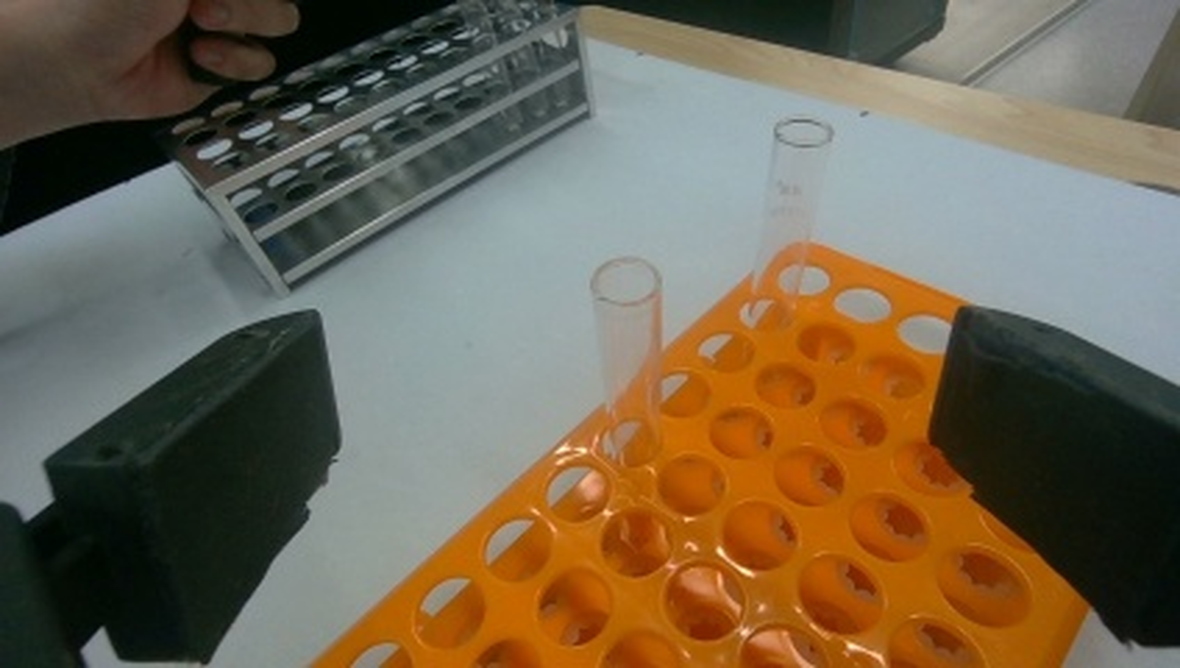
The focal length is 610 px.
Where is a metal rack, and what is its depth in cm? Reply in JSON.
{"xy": [318, 160], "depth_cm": 33.8}
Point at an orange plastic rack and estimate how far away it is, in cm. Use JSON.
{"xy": [797, 546], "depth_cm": 15.1}
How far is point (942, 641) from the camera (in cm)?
13.4
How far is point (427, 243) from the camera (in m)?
0.352
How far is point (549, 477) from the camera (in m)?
0.175
